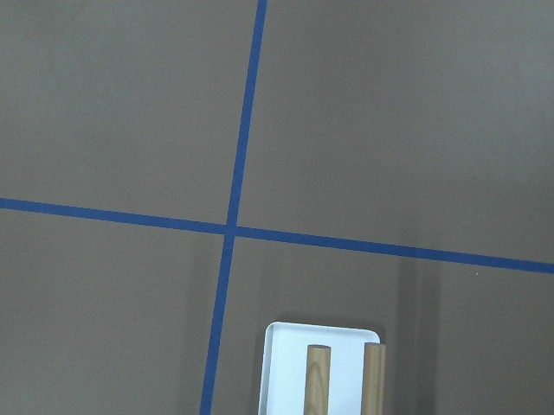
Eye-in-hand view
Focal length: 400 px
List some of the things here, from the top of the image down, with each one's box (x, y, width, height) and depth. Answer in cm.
1. white tray: [259, 322, 121, 93], 37.2 cm
2. wooden dowel: [361, 342, 25, 73], 27.4 cm
3. wooden dowel: [304, 345, 27, 70], 24.7 cm

